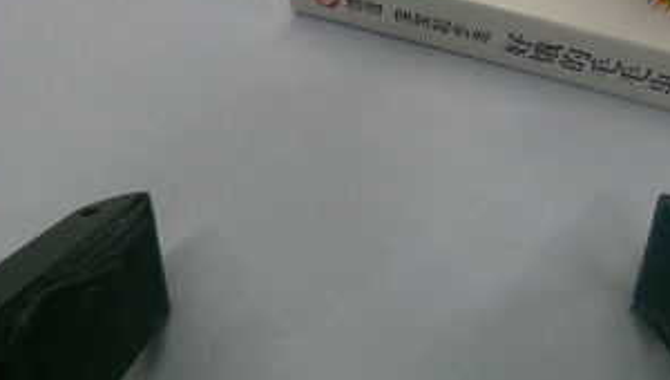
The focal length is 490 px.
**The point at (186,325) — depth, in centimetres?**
10cm

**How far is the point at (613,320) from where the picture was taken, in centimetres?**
9cm

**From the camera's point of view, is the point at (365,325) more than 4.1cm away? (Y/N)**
Y

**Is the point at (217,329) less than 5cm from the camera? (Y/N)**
N

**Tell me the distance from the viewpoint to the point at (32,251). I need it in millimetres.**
66mm

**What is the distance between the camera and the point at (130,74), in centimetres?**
12cm

